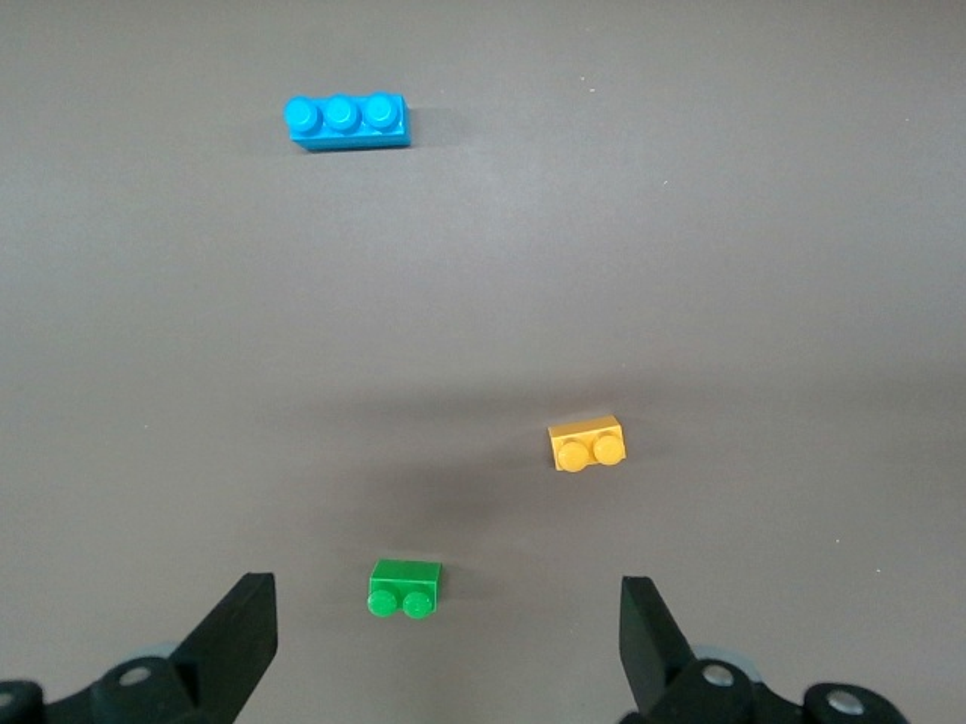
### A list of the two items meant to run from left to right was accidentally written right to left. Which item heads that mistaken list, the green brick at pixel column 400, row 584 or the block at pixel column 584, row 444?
the block

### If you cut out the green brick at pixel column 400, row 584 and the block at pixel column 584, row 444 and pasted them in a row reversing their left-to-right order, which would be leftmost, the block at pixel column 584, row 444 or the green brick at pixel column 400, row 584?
the block

